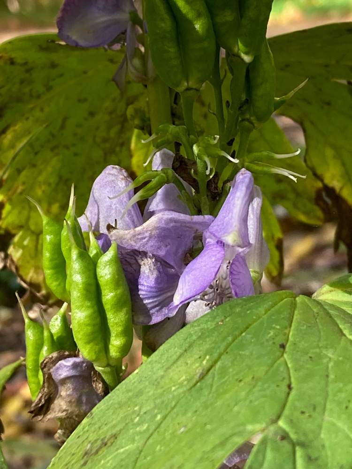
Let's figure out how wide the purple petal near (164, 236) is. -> 0.8 centimeters
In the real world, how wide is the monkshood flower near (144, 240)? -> 1.5 centimeters
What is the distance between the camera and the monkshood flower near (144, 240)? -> 12.9 centimeters
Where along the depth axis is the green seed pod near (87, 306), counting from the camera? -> 12.5 centimeters
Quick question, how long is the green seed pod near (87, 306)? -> 1.8 centimeters
